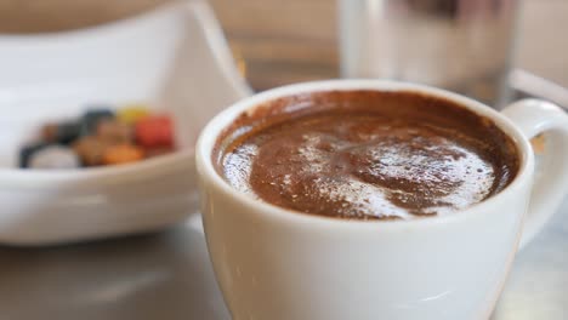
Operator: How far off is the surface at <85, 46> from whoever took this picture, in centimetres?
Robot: 36.7 cm.
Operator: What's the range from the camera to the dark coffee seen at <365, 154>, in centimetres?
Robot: 25.0 cm.
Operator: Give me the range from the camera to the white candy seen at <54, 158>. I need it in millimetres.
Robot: 334 mm.
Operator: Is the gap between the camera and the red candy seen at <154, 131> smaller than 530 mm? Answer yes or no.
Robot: Yes.
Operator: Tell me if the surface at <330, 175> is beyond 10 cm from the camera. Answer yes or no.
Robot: Yes.
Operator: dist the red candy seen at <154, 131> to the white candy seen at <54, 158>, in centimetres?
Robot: 3.2 cm.
